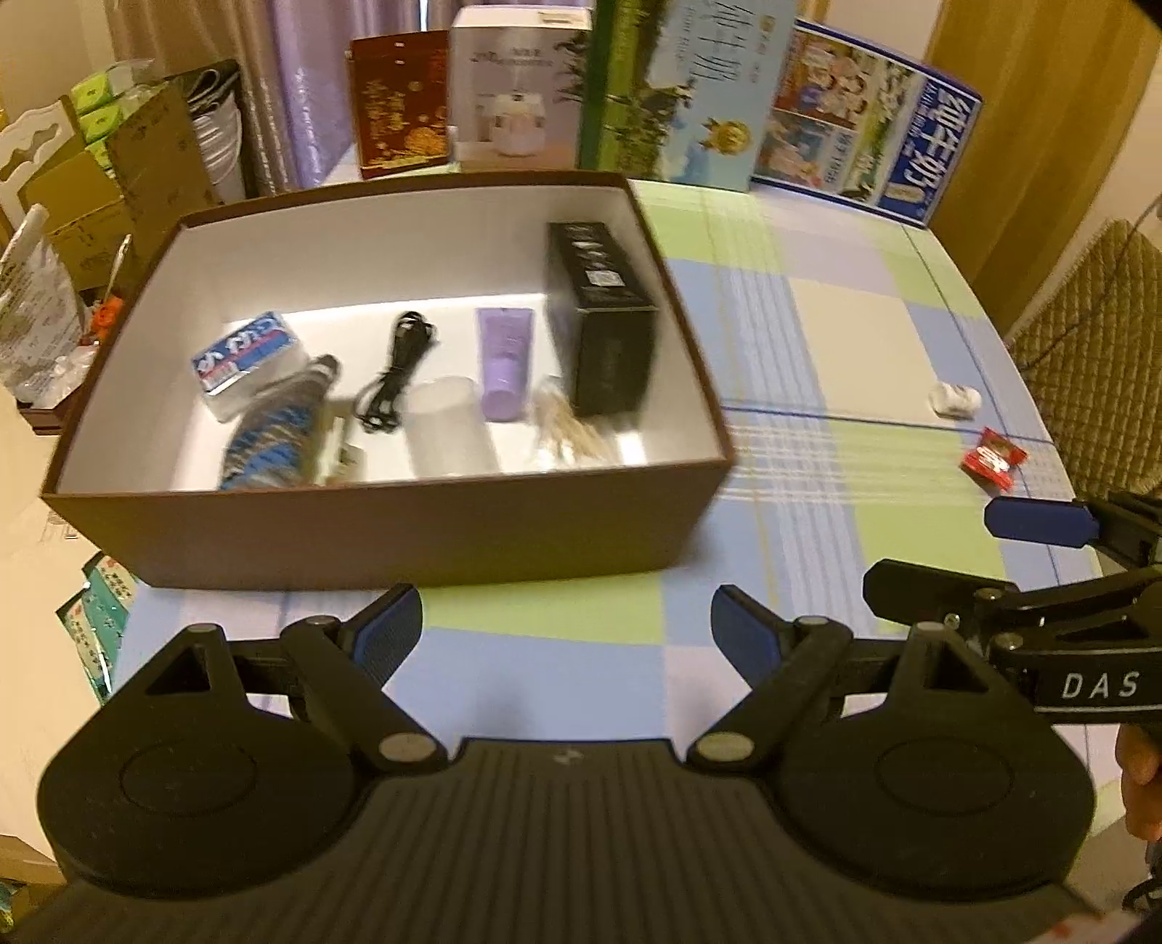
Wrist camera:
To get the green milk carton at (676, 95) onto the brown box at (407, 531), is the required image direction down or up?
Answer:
Down
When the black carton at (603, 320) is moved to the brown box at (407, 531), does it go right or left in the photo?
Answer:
Left
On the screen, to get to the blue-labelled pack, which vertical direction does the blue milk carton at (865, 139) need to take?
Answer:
Down
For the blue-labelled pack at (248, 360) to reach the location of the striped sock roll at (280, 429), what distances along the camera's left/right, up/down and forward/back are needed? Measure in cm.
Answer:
Right: 6.8 cm; down: 5.4 cm; back: 6.2 cm
